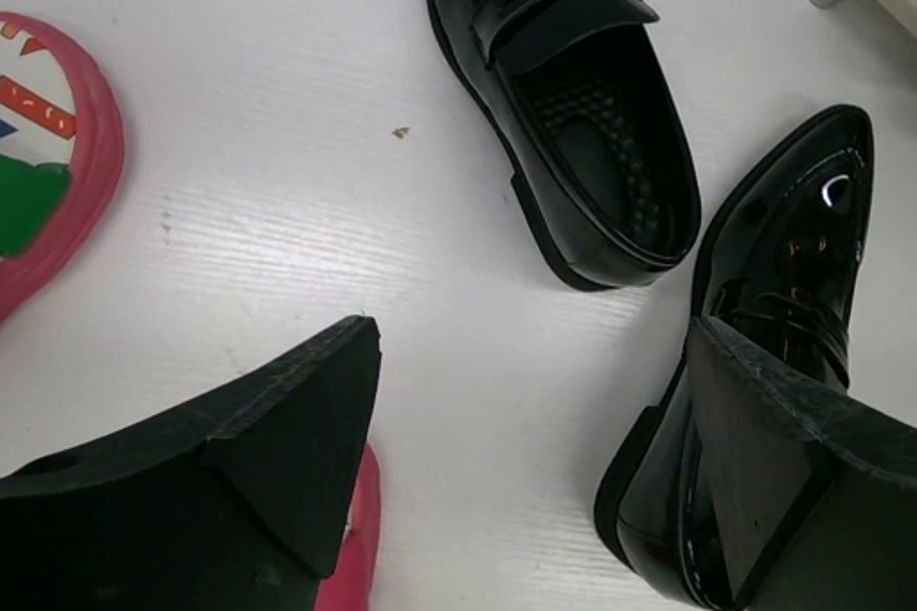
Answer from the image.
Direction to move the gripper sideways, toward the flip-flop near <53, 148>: left.
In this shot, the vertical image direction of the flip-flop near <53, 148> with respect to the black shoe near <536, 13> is down.
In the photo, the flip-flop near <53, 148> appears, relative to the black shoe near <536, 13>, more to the left.
